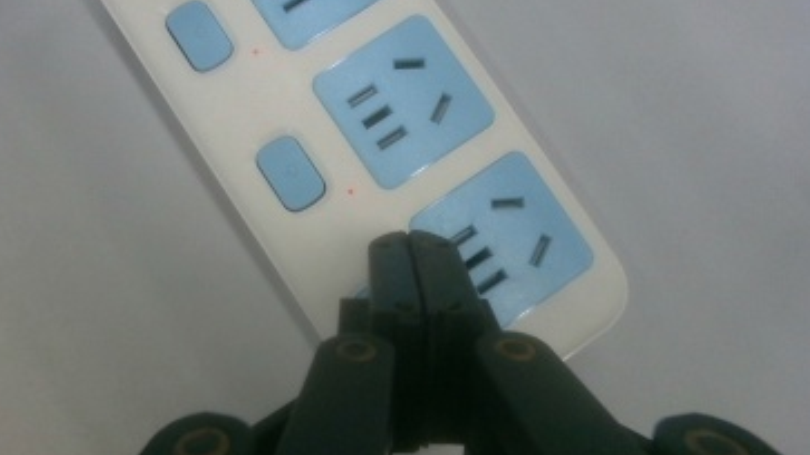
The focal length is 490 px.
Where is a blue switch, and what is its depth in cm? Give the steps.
Pixel: (193, 25)
Opposite edges: (180, 8), (218, 63)
Size in the image = √((218 - 180)² + (63 - 8)²) = 67 px
Actual size ≈ 1.7 cm
Distance = focal length × actual size / size in the image = 490 × 1.7 / 67 = 12.4 cm
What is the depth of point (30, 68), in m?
0.148
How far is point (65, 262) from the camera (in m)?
0.143
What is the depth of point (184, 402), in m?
0.141
